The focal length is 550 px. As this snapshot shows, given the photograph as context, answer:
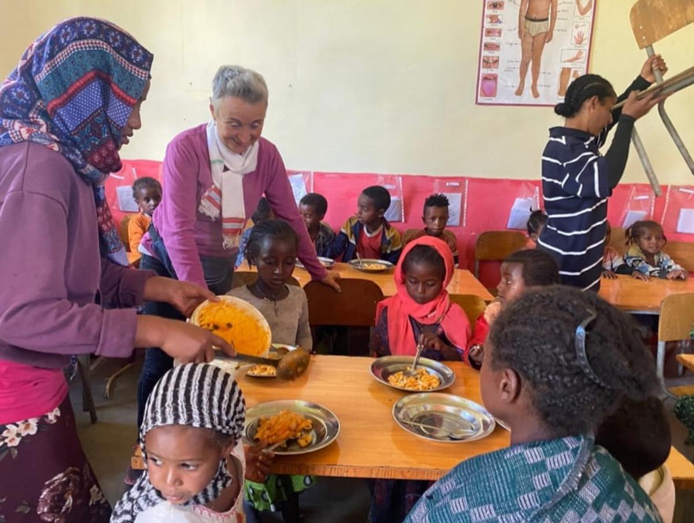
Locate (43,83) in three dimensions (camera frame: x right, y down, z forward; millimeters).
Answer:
(-670, -392, 1213)

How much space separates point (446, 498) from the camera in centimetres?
101

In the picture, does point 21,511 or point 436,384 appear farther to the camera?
point 436,384

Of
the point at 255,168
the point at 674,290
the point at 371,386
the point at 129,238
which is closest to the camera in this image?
the point at 371,386

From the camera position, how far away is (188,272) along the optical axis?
2225mm

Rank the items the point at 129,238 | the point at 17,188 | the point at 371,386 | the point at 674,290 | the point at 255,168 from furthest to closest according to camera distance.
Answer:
the point at 129,238 → the point at 674,290 → the point at 255,168 → the point at 371,386 → the point at 17,188

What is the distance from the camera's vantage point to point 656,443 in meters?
1.28

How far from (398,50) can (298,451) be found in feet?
12.4

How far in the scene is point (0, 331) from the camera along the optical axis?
1.11 m

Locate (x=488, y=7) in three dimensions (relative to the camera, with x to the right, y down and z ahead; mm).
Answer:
(1120, -2000, 4336)

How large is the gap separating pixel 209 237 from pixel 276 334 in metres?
0.55

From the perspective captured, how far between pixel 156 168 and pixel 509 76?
3.09 meters

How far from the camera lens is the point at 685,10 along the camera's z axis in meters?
2.74

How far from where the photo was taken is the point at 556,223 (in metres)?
2.82

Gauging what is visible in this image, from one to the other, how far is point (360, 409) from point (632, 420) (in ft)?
2.58

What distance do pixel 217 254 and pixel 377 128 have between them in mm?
2494

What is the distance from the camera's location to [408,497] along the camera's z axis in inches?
87.4

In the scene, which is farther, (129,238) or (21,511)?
(129,238)

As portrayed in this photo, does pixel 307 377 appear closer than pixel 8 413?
No

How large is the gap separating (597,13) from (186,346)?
440 centimetres

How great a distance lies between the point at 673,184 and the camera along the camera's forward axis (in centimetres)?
464

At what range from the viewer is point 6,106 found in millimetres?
1200

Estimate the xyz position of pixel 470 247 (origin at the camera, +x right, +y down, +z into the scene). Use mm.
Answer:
(1098, -126, 4891)
